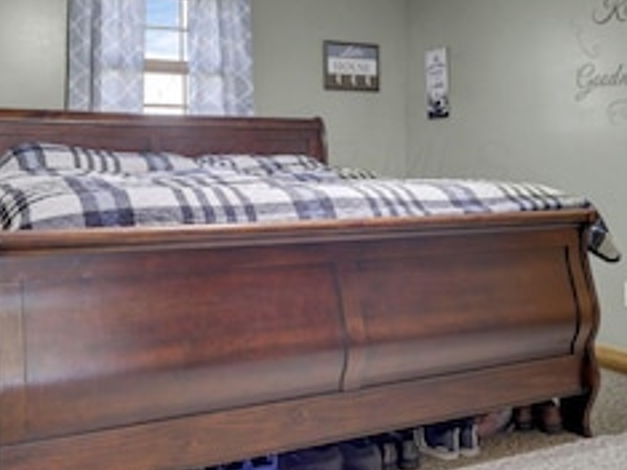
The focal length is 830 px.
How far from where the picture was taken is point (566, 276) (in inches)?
110

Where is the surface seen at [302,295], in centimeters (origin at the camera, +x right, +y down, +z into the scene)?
(-3, 16, 236)

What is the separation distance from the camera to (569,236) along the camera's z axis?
283cm

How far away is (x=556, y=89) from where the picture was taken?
13.4 ft

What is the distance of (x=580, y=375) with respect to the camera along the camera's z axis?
9.30ft

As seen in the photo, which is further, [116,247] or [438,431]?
[438,431]

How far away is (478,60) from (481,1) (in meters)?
0.33

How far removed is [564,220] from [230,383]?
1.27 metres

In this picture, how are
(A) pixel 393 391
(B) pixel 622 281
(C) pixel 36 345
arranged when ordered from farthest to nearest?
(B) pixel 622 281, (A) pixel 393 391, (C) pixel 36 345

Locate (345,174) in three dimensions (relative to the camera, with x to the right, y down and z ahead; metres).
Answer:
(0.16, -0.31, 4.11)

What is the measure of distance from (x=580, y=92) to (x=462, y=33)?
98cm

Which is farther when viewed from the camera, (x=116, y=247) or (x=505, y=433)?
(x=505, y=433)

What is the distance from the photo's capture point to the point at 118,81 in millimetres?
4264

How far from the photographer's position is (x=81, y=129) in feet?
13.6

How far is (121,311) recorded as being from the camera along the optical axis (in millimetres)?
2124

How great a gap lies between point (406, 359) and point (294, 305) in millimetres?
409

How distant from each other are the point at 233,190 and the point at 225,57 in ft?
7.63

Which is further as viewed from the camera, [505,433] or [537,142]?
[537,142]

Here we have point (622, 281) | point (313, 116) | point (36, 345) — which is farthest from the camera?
point (313, 116)

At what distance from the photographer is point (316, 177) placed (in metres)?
3.93

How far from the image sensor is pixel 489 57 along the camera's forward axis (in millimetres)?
4487

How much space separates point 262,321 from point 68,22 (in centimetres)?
257

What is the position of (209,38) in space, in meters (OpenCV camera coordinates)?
(-0.57, -1.08, 4.48)
